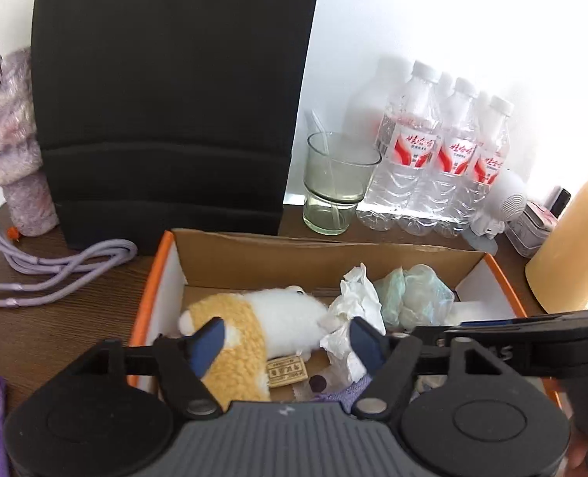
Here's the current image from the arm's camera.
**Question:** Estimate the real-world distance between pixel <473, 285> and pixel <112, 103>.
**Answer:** 0.410 meters

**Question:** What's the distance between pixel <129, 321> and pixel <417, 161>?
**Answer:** 0.350 meters

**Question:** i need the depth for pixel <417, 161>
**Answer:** 0.313 meters

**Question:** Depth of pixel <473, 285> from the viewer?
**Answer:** 0.289 meters

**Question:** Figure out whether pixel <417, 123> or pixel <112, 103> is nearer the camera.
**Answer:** pixel <112, 103>

